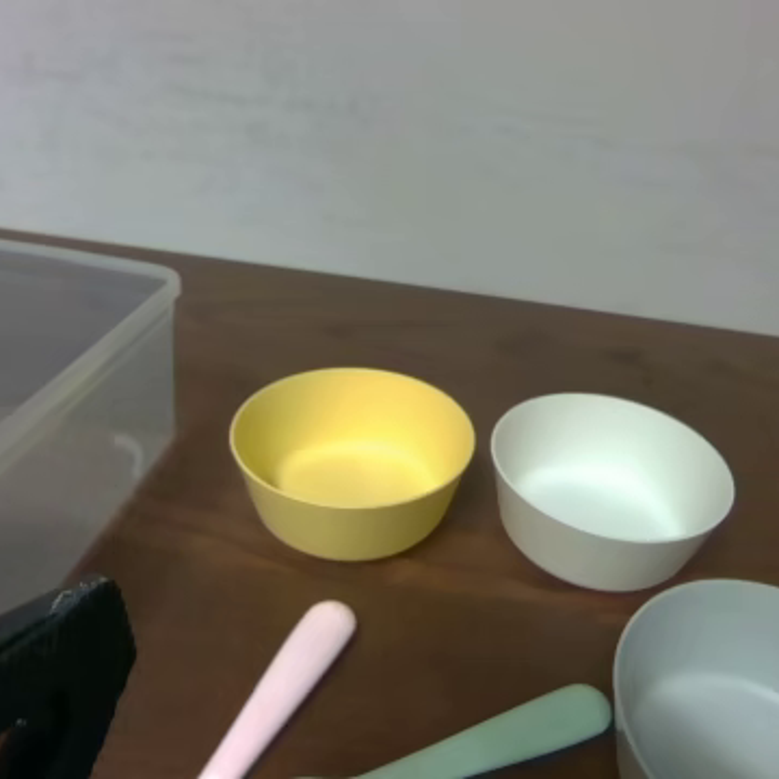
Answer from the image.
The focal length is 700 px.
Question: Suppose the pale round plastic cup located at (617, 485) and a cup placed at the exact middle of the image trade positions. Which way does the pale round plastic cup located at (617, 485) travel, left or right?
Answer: left

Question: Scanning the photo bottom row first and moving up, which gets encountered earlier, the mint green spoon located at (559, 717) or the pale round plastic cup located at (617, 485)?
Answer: the mint green spoon

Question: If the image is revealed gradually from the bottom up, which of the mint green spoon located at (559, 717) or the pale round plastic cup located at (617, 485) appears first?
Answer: the mint green spoon

